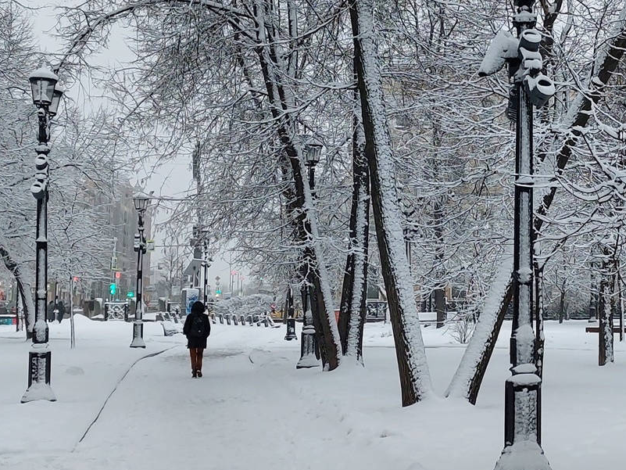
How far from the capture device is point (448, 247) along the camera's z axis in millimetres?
22016

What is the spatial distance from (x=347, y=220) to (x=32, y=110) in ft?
33.9

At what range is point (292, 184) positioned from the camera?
841 inches

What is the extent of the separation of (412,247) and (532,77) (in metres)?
15.7

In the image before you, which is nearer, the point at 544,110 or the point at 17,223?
the point at 544,110

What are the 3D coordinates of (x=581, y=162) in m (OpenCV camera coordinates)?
(2.72, -0.74, 9.69)

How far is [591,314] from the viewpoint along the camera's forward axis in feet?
181

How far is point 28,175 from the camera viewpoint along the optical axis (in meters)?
31.7

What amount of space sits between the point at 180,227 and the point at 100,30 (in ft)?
30.1

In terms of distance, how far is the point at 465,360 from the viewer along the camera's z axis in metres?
13.4

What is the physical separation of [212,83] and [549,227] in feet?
31.1

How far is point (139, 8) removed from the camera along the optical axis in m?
17.1

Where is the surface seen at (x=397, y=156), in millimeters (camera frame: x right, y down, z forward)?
(1671, -1539, 19314)

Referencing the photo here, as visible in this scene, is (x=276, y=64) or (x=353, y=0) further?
(x=276, y=64)

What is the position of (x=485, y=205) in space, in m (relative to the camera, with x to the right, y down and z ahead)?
(3.70, -0.64, 20.82)

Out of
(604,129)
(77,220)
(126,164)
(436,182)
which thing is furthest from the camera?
(77,220)

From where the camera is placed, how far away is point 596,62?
11315mm

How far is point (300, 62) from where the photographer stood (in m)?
20.8

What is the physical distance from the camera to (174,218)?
25.7 metres

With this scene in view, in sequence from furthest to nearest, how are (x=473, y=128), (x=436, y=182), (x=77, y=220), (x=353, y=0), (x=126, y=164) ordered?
(x=77, y=220), (x=126, y=164), (x=436, y=182), (x=473, y=128), (x=353, y=0)

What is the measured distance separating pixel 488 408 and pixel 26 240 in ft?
83.4

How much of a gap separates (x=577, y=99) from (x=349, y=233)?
11.8m

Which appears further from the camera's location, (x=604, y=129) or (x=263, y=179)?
(x=263, y=179)
